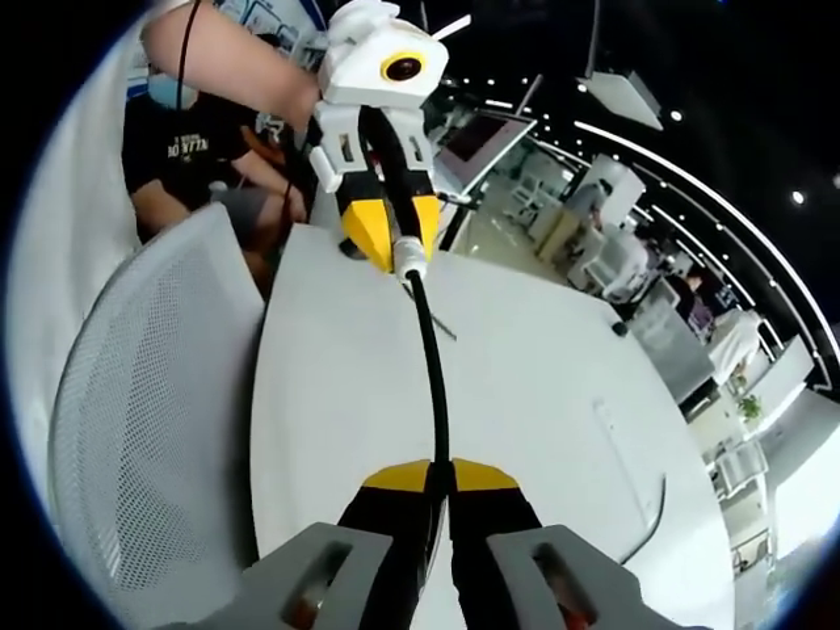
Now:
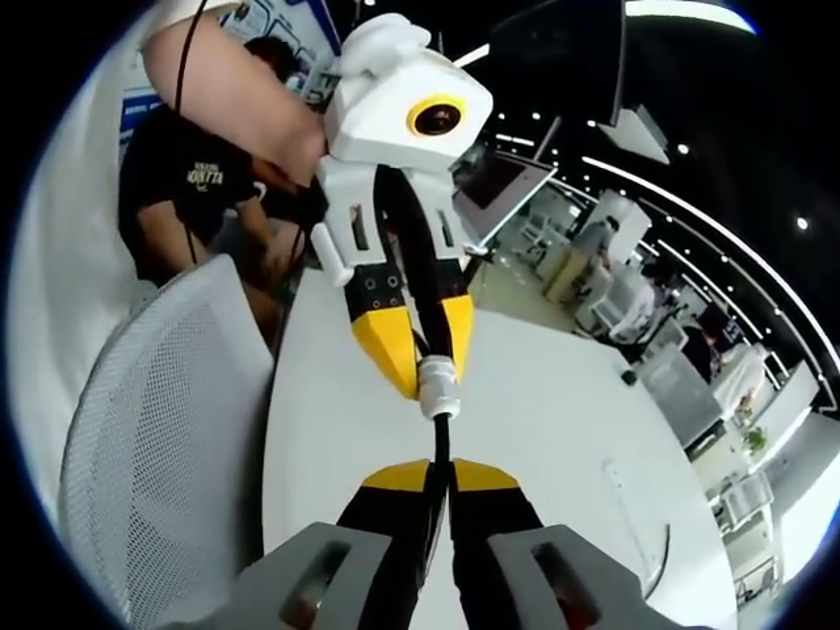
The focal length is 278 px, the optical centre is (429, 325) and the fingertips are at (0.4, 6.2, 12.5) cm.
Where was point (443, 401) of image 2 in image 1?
[410, 259]
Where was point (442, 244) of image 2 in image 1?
[413, 159]
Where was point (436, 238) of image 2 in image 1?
[408, 155]
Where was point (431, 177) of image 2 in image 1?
[404, 113]
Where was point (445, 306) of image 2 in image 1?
[415, 202]
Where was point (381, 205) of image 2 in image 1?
[365, 137]
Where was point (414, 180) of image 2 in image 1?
[390, 116]
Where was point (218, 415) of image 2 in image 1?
[210, 354]
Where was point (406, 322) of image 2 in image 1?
[383, 211]
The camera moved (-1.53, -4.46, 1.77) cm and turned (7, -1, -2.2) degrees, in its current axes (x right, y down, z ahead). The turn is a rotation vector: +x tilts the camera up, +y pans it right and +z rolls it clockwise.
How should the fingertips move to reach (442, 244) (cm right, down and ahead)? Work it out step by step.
In image 1: (413, 159)
Lens distortion: too large to triangulate
Depth by eye ≈ 15.8 cm
Right of the camera = (x - centre x) * depth / focal length = (442 - 429) * 15.8 / 278 = 0.7 cm
Down from the camera = (y - centre y) * depth / focal length = (244 - 325) * 15.8 / 278 = -4.6 cm
From the fingertips = (right, down, depth) - fingertips = (0.7, -4.6, 15.8) - (0.4, 6.2, 12.5) = (0.3, -10.8, 3.3) cm
If I closed now, would that point be between the fingertips? no
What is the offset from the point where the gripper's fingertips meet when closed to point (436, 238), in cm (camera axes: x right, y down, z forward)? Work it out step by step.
In image 1: (408, 155)
Lens distortion: too large to triangulate
Depth by eye ≈ 15.6 cm
Right of the camera ≈ 0.4 cm
Down from the camera ≈ -5.1 cm
From the fingertips = (right, down, depth) - fingertips = (0.4, -5.1, 15.6) - (0.4, 6.2, 12.5) = (0.0, -11.3, 3.1) cm
If I closed now, would that point be between the fingertips? no
